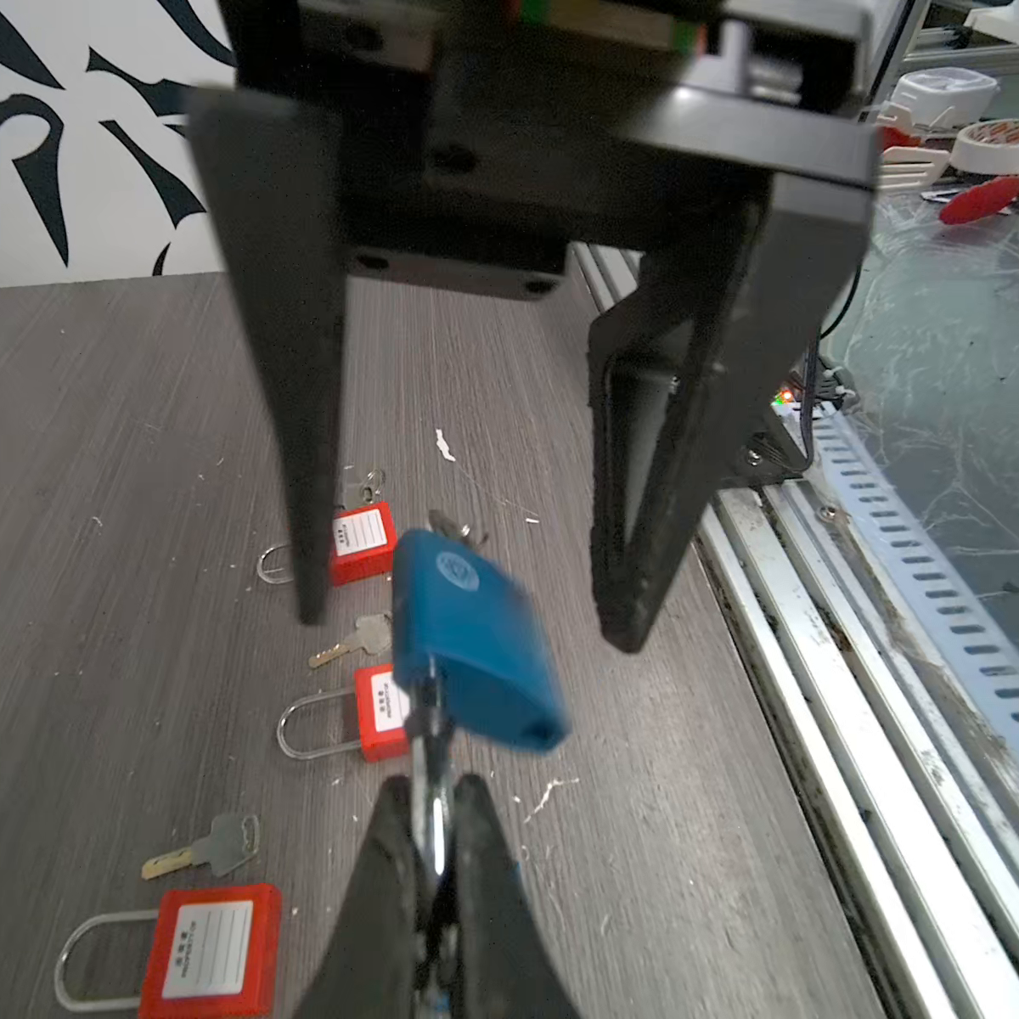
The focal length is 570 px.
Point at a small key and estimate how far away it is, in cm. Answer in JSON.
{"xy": [230, 843], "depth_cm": 26.2}
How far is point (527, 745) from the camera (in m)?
0.109
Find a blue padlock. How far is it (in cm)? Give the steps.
Location: (462, 613)
Endpoints: (393, 587), (563, 706)
Apparent span = sqrt((563 - 393)^2 + (706 - 587)^2) = 208 px
Physical span ≈ 3.7 cm
Distance = focal length * physical span / apparent span = 570 * 3.7 / 208 = 10.1 cm
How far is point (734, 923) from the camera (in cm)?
23.4
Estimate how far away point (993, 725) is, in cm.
27.2
